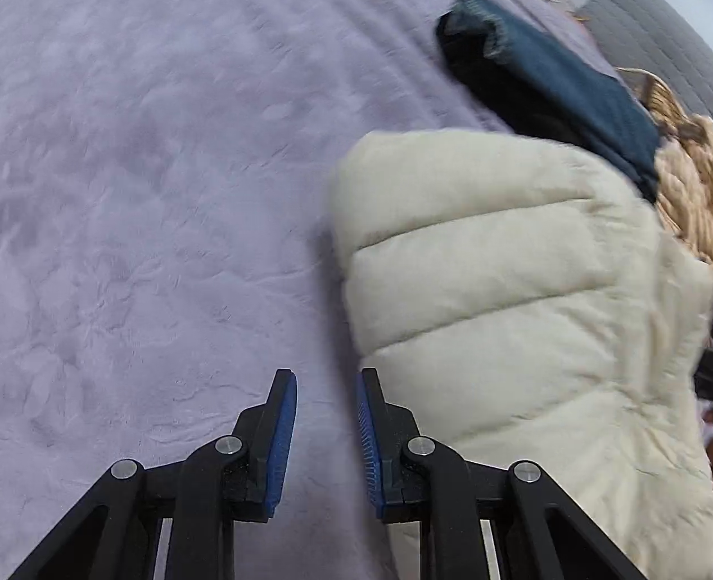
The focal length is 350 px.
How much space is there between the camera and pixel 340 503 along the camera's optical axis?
167 mm

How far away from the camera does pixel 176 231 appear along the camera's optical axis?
18.5cm

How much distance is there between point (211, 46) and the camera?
9.64 inches

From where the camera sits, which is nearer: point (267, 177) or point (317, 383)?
point (317, 383)

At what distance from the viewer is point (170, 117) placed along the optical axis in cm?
20.6

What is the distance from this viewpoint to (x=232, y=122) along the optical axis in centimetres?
22.2

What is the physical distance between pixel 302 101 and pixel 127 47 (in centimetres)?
19.4

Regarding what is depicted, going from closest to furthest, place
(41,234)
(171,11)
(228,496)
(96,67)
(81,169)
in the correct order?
(228,496)
(41,234)
(81,169)
(96,67)
(171,11)

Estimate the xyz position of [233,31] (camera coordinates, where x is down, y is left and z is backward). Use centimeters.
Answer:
(-26.0, 11.7, -26.0)

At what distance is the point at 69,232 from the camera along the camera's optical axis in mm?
156

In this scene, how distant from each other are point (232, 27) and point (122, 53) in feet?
0.378

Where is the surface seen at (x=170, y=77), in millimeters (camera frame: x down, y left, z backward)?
(-179, 151, -218)

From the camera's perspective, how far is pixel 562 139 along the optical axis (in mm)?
340

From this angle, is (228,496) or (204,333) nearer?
(228,496)

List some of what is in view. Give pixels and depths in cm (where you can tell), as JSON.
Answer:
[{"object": "lilac plush blanket", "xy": [101, 187], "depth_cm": 17.2}, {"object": "puffer jacket", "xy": [523, 311]}]

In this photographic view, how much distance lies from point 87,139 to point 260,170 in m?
0.137

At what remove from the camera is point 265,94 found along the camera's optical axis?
238 mm

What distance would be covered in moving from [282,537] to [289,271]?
15.5 centimetres
